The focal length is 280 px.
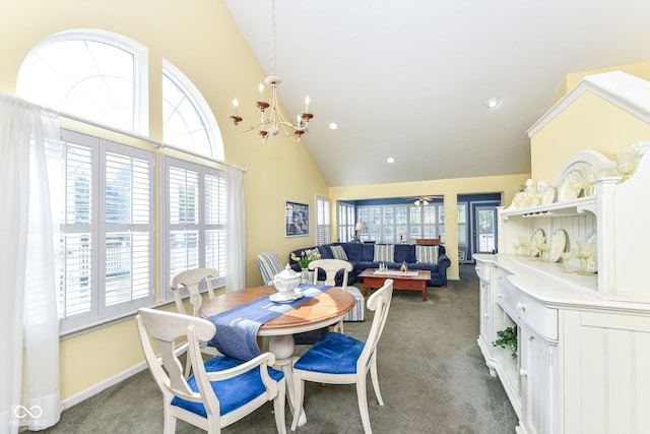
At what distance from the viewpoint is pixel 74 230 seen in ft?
6.88

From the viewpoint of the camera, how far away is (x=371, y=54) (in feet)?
13.0

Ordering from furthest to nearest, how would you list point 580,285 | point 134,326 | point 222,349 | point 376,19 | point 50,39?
point 376,19, point 134,326, point 50,39, point 222,349, point 580,285

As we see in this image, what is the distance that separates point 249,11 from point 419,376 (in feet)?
15.3

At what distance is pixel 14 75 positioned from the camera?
6.07ft

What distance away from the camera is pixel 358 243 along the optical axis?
7086 millimetres

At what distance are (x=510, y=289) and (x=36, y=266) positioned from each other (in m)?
3.21

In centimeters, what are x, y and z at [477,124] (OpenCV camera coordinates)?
(269, -163, 491)

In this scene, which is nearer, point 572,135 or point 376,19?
point 572,135

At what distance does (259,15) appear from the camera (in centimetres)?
371

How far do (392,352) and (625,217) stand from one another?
7.42 feet

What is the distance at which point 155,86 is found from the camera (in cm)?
279

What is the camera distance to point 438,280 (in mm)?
5785

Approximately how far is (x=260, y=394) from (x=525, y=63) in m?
4.86

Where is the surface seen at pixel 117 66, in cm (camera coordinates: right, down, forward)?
(-195, -141, 262)

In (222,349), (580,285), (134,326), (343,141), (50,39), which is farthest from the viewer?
(343,141)

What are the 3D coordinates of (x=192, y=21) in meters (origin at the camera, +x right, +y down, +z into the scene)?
(-1.54, -2.27, 3.24)

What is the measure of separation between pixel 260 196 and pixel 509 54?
13.1ft

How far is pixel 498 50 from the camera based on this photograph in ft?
12.0

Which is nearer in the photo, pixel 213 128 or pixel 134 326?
pixel 134 326

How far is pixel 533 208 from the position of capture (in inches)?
82.1

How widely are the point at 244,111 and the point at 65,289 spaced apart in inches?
117

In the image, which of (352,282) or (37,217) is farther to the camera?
(352,282)
